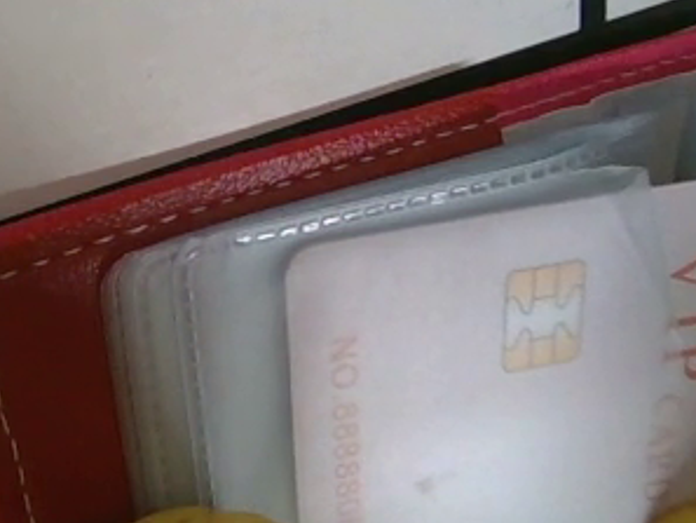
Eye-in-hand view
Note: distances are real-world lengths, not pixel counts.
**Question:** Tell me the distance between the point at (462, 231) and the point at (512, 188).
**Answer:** Roughly 0.8 cm

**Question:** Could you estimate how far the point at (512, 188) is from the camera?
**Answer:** Roughly 9.8 cm

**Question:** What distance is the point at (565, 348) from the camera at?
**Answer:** Roughly 10.3 cm

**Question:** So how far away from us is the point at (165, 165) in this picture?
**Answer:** Roughly 8.1 cm

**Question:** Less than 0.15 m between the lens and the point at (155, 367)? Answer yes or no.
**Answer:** Yes

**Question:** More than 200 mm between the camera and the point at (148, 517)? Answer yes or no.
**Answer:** No

